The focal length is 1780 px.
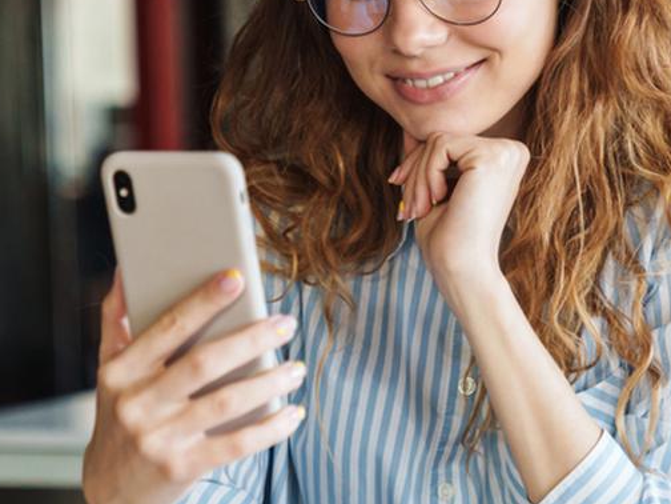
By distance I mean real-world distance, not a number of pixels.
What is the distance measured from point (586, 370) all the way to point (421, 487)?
0.53 feet

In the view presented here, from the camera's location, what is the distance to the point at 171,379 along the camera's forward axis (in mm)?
1064

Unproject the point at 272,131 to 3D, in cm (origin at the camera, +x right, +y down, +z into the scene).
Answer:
(-6, -11, 166)

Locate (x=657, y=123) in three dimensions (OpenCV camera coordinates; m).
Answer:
(0.27, -0.11, 1.49)

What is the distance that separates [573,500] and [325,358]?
33 centimetres

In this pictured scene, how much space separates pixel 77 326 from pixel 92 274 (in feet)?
1.35

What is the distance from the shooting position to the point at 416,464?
1422mm

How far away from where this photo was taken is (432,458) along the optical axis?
142cm

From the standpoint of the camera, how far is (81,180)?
7.32 meters

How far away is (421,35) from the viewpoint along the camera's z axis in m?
1.40

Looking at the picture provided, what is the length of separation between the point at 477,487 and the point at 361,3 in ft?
1.30

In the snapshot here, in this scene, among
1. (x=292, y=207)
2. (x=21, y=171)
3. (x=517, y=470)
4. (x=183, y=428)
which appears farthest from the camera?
(x=21, y=171)

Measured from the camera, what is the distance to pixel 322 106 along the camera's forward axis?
1641mm

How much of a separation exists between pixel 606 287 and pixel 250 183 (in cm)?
37

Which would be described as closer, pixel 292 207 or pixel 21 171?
pixel 292 207

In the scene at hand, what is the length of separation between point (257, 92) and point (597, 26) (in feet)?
1.12

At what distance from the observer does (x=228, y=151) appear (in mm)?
1649

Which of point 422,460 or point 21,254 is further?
point 21,254

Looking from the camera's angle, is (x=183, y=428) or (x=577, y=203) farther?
(x=577, y=203)

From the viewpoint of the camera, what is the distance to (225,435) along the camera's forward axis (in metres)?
1.08

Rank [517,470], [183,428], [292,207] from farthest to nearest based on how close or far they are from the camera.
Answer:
[292,207]
[517,470]
[183,428]

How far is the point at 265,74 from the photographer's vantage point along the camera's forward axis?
65.2 inches

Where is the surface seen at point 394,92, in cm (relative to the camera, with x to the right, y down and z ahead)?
(5, -13, 145)
